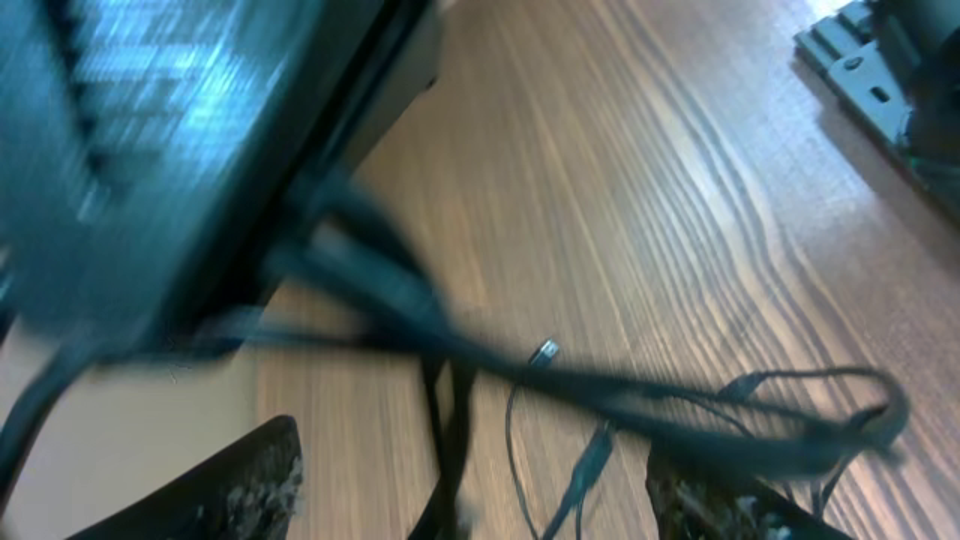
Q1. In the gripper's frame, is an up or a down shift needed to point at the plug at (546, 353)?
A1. Down.

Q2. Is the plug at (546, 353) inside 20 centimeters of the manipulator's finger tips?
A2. No.

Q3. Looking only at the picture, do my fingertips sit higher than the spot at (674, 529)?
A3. Yes.

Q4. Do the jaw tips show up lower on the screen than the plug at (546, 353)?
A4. Yes.

